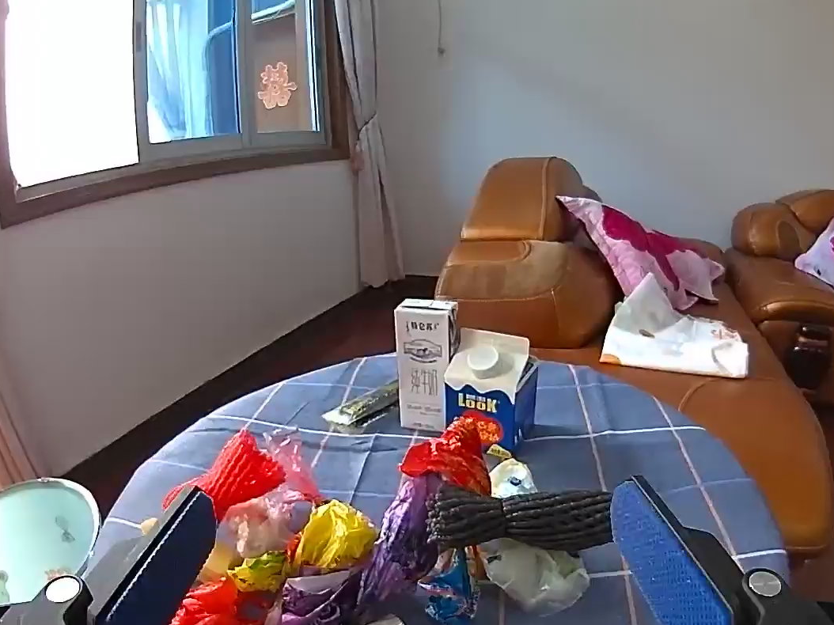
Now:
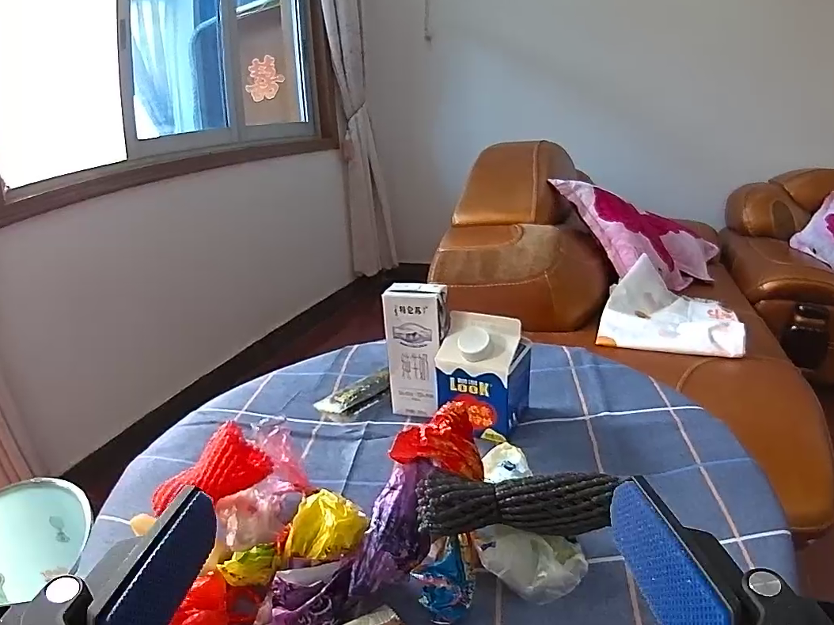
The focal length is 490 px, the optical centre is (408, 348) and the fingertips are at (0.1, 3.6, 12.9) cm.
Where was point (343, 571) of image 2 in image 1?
[352, 580]
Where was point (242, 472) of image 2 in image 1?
[254, 481]
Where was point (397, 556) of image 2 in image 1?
[405, 567]
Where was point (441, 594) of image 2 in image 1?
[447, 604]
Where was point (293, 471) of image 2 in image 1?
[303, 481]
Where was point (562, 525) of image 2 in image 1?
[566, 540]
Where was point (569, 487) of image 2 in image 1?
[574, 504]
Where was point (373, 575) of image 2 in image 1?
[381, 584]
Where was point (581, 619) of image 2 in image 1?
out of view
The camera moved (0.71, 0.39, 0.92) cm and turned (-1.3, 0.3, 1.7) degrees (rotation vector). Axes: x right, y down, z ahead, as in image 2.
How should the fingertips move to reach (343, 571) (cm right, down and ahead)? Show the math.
Match in image 1: (352, 580)
Lens distortion: large, but it has little effect on this depth
With the camera's turn undone = (352, 580) rotated by (1.3, -0.3, -1.7) degrees = (357, 568)
Shift in x = 357 - 343 = 14 px
Pixels from centre = 357 - 408 = -51 px
Depth = (focal length * move right - pixels from centre * move ahead) / shift = (490 * 0.71 - (-51) * 0.92) / 14 = (347.9 - (-46.92)) / 14 = 394.82 / 14 = 28.2 cm
Right of the camera ≈ -4.0 cm
Down from the camera ≈ 14.0 cm
Offset = (right, down, depth) - fingertips = (-4.0, 14.0, 28.2) - (0.1, 3.6, 12.9) = (-4.1, 10.4, 15.3) cm
Would the fingertips close on that exact spot? no
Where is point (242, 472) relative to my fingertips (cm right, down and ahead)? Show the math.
Match in image 1: (254, 481)
Lens distortion: too large to triangulate
Depth ≈ 32.1 cm
Right of the camera ≈ -11.6 cm
Down from the camera ≈ 8.7 cm
Offset = (right, down, depth) - fingertips = (-11.6, 8.7, 32.1) - (0.1, 3.6, 12.9) = (-11.7, 5.1, 19.2) cm
Would the fingertips close on that exact spot? no
